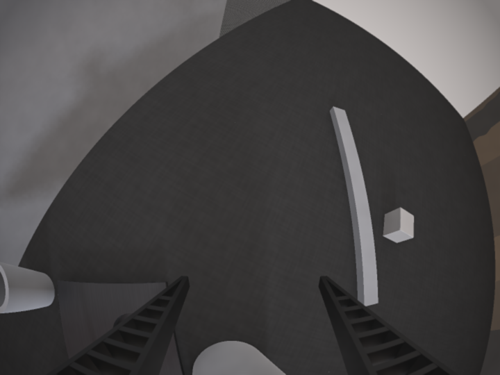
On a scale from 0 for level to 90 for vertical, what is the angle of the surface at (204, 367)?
89 degrees
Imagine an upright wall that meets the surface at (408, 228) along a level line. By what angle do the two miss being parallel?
90 degrees
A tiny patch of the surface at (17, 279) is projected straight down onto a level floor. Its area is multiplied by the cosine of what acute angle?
89 degrees
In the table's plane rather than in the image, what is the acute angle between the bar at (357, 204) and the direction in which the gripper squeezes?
89 degrees
